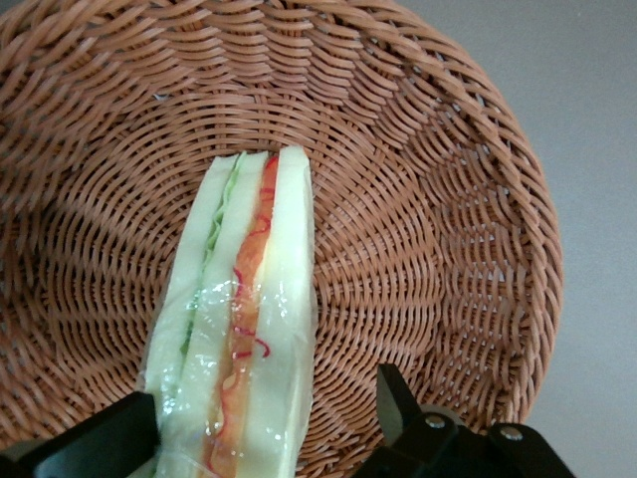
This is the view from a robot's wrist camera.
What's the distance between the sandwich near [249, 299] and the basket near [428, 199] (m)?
0.115
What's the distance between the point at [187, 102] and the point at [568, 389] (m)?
0.292
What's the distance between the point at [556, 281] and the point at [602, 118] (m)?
0.113
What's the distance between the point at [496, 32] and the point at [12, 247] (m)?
0.267
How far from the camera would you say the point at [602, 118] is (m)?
0.218
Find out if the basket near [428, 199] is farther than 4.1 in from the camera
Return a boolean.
true
